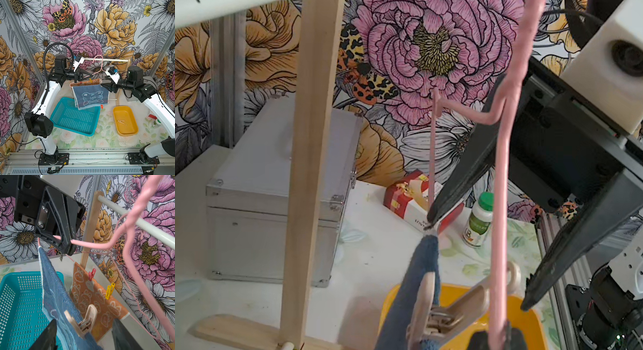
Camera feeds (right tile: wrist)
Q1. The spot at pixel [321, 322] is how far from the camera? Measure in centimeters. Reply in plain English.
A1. The spot at pixel [321, 322] appears at a camera distance of 58 cm.

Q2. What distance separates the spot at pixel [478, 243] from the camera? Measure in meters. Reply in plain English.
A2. The z-distance from the camera to the spot at pixel [478, 243] is 0.74 m.

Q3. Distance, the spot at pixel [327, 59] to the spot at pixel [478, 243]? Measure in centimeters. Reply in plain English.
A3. From the spot at pixel [327, 59] to the spot at pixel [478, 243] it is 53 cm.

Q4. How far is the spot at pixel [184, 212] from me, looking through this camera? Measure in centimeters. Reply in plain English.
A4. The estimated depth of the spot at pixel [184, 212] from the camera is 70 cm.

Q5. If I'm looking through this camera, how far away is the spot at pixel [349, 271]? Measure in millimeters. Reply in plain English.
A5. From where the picture was taken, the spot at pixel [349, 271] is about 661 mm away.

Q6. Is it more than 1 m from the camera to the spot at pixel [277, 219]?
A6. no

